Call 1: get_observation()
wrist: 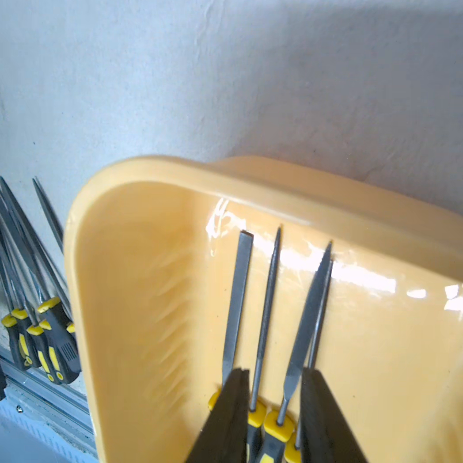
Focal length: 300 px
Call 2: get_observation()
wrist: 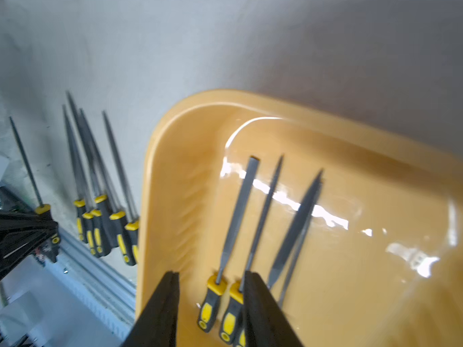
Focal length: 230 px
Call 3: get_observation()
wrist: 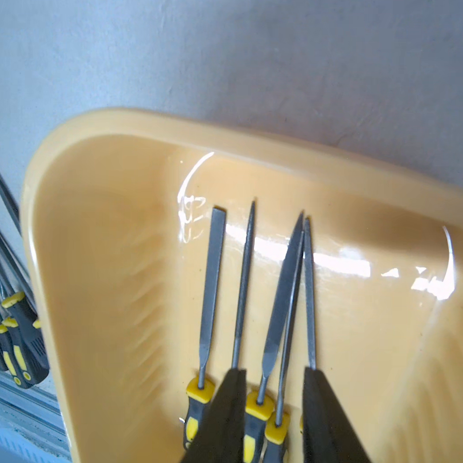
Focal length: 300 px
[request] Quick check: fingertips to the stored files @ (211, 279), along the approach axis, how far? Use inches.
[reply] 2.6
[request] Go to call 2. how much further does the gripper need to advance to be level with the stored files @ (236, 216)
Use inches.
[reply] 3.0
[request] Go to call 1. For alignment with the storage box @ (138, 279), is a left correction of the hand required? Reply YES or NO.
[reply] YES.
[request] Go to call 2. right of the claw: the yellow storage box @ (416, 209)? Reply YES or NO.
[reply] YES.
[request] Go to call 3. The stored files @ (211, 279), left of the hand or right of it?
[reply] left
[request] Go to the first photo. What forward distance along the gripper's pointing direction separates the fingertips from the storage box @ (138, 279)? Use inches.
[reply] 1.8
